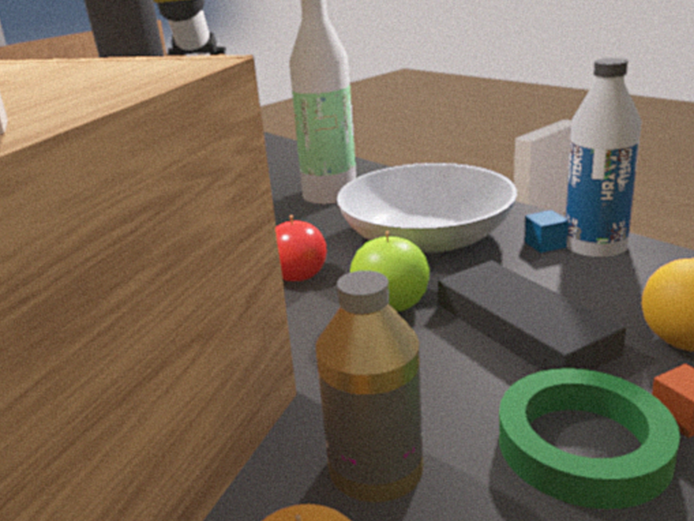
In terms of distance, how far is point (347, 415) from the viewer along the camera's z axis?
0.412 m

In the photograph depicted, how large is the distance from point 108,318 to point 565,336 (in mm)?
361

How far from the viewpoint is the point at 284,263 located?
2.241 feet

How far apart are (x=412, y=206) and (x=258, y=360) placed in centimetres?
42.3

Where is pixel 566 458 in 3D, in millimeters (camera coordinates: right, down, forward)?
(134, 122, 430)

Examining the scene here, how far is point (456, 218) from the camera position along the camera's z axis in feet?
2.691

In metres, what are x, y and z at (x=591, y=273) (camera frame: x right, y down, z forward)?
(0.241, 0.012, 0.688)

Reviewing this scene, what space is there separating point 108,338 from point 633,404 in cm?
34.8

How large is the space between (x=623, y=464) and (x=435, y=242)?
1.043 feet

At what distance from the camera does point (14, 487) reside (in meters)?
0.284

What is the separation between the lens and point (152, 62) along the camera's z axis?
0.443 metres

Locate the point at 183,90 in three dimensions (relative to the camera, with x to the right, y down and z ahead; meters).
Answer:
(-0.090, -0.093, 0.361)

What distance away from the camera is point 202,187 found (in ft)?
1.274

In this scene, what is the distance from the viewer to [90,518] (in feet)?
1.090

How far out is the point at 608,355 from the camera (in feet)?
1.807

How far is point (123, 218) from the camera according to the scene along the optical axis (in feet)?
1.077
